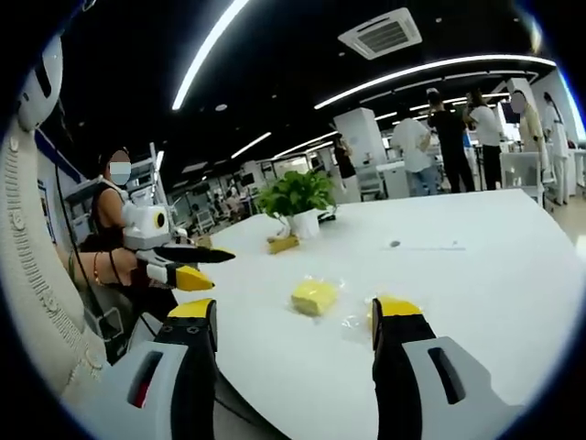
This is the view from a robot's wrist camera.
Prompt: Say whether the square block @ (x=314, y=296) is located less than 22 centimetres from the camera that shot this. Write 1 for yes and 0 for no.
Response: 0

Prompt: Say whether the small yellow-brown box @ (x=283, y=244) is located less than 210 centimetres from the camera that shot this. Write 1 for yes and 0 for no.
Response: 1

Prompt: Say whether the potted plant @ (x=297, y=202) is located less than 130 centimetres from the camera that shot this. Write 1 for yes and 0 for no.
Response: 1

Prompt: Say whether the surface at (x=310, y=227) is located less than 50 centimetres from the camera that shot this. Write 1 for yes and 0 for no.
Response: 0

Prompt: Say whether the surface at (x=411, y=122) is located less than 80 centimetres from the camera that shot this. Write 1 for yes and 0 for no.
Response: 0

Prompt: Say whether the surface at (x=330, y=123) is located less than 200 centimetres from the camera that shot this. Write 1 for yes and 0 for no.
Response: 0

